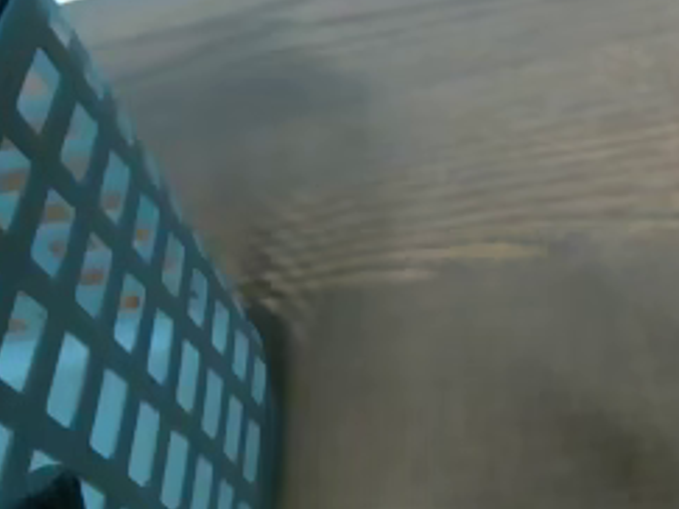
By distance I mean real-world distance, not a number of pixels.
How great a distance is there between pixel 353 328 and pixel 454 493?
0.110 meters

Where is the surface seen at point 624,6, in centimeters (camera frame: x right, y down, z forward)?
(17.9, -15.5, 54.3)

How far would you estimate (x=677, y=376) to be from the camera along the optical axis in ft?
1.313

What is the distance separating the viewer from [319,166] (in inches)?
22.33

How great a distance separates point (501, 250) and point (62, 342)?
26.2 cm

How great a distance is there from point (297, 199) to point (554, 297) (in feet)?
0.589

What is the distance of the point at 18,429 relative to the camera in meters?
0.250

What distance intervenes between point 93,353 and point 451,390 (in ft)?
0.664

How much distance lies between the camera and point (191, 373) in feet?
1.190

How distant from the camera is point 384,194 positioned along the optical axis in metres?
0.532

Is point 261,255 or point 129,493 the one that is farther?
point 261,255

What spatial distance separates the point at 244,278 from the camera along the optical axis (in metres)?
0.538

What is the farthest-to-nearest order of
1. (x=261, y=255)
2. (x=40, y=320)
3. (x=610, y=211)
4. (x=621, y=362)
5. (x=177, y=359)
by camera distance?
(x=261, y=255) → (x=610, y=211) → (x=621, y=362) → (x=177, y=359) → (x=40, y=320)

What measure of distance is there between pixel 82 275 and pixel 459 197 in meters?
0.258

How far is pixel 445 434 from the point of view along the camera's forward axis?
432 mm

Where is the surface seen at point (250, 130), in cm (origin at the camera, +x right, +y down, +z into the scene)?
(-5.7, -8.3, 61.1)

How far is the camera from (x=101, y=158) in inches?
12.38

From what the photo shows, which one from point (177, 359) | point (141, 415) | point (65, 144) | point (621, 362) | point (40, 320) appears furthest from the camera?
point (621, 362)

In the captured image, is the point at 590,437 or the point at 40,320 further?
the point at 590,437

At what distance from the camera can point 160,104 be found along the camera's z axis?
26.19 inches

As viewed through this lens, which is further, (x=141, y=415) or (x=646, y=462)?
(x=646, y=462)

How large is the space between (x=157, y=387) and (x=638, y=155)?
285 mm

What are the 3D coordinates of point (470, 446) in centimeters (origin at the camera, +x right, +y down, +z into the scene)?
(6.2, 8.9, 42.4)
